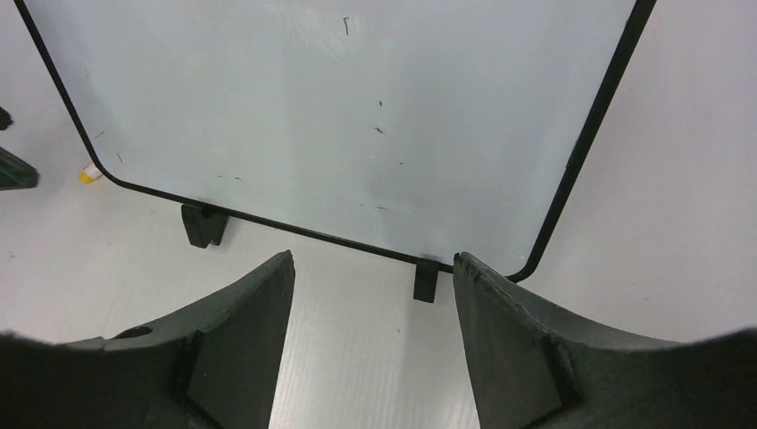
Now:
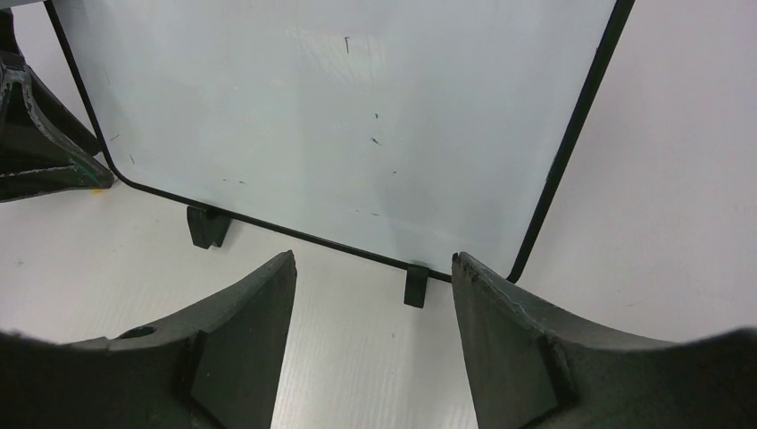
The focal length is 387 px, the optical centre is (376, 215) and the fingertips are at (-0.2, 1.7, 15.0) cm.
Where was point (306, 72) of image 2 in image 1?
[303, 58]
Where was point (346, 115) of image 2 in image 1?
[349, 104]
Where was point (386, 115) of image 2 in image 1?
[390, 103]
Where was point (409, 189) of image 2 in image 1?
[418, 181]
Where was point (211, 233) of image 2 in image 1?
[208, 232]
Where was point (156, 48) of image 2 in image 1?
[137, 37]
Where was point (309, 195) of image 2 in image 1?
[309, 189]
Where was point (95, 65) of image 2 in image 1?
[73, 60]
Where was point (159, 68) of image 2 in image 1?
[142, 59]
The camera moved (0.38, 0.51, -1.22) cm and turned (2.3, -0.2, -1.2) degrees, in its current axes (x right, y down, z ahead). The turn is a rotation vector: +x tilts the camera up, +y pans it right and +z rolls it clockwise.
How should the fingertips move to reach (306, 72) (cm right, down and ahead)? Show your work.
Same point in image 1: (303, 58)
Lens distortion: small
With the camera's turn undone = (303, 58) rotated by (-2.3, 0.2, 1.2) degrees = (309, 74)
Shift in x = 309 − 306 = 3 px, too small to triangulate
Estimated depth ≈ 18.9 cm
Right of the camera = (x − centre x) × depth / focal length = (306 − 376) × 18.9 / 387 = -3.4 cm
Down from the camera = (y − centre y) × depth / focal length = (72 − 215) × 18.9 / 387 = -7.0 cm
Offset = (right, down, depth) − fingertips = (-3.4, -7.0, 18.9) − (-0.2, 1.7, 15.0) = (-3.2, -8.7, 3.9) cm
Between the fingers? no
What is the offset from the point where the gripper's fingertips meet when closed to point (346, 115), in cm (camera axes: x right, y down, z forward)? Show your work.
Same point in image 1: (349, 104)
Lens distortion: small
With the camera's turn undone = (349, 104) rotated by (-2.3, 0.2, 1.2) degrees = (353, 120)
Shift in x = 353 − 346 = 7 px, too small to triangulate
Estimated depth ≈ 19.6 cm
Right of the camera = (x − centre x) × depth / focal length = (346 − 376) × 19.6 / 387 = -1.5 cm
Down from the camera = (y − centre y) × depth / focal length = (115 − 215) × 19.6 / 387 = -5.1 cm
Offset = (right, down, depth) − fingertips = (-1.5, -5.1, 19.6) − (-0.2, 1.7, 15.0) = (-1.3, -6.8, 4.6) cm
Between the fingers? no
